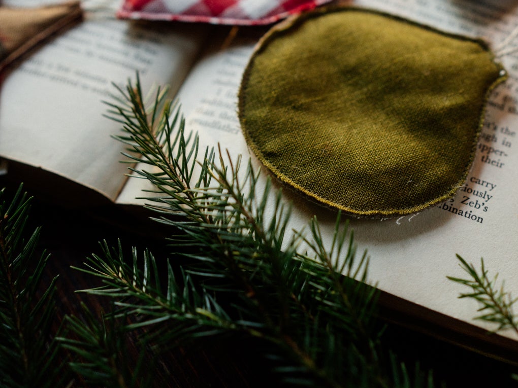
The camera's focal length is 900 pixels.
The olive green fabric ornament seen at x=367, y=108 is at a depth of 27.8 cm.
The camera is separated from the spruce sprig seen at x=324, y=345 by 23.9 cm.
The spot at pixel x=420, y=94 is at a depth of 27.8 cm.
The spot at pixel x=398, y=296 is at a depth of 25.2 cm.
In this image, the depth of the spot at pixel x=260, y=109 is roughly 27.6 cm.
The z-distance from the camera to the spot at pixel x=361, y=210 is 26.0 cm.
